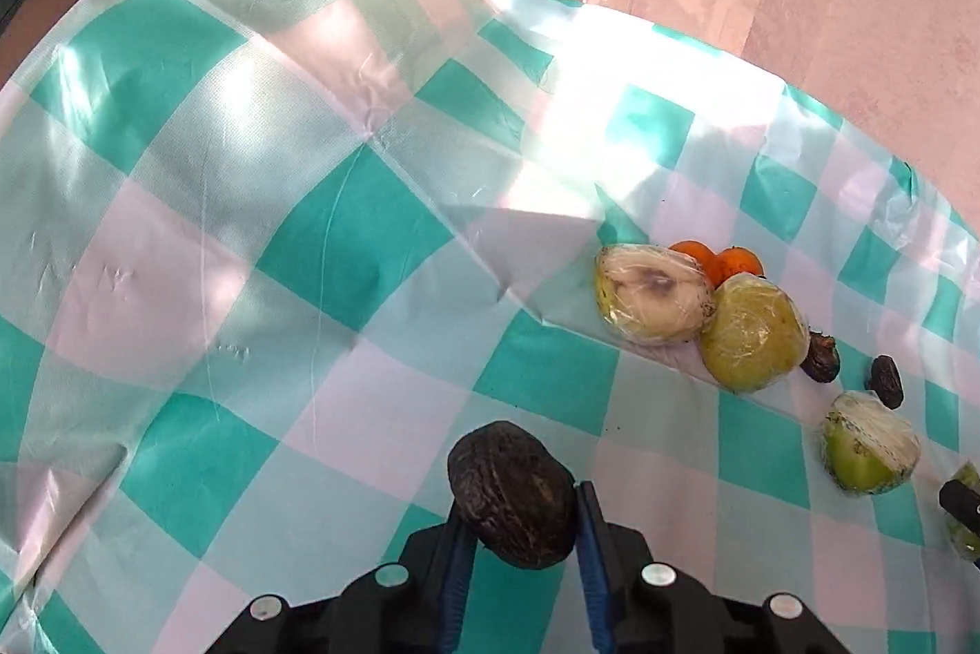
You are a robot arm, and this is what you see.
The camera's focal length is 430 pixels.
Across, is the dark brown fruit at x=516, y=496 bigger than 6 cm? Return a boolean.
False
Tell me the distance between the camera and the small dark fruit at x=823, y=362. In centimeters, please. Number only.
24.7
